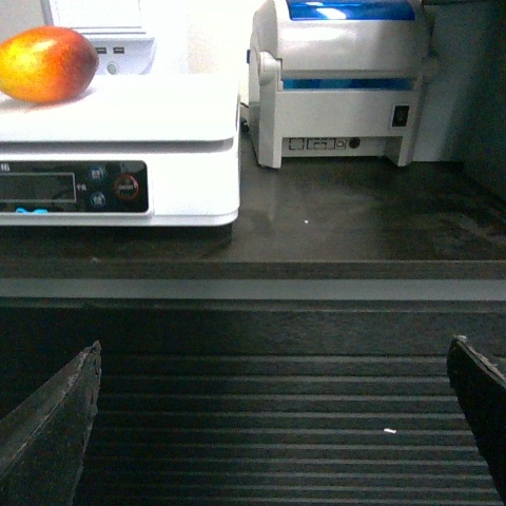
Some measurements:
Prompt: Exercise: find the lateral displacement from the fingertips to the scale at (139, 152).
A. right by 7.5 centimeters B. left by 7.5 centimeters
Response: B

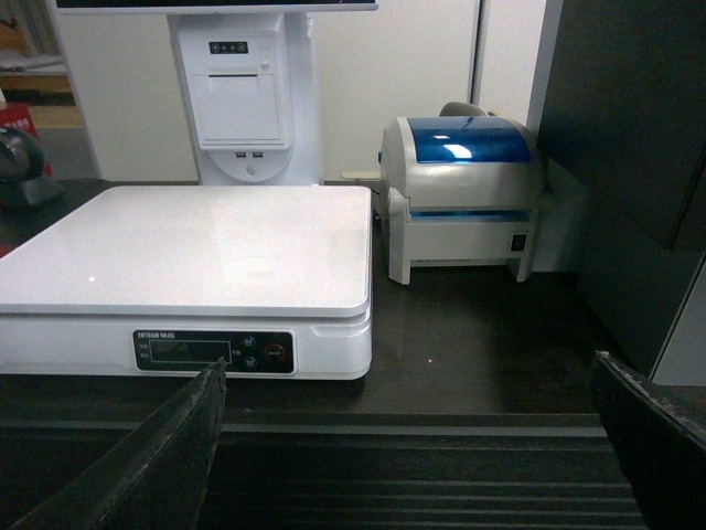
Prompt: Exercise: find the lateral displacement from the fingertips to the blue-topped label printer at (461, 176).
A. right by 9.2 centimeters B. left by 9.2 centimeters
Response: A

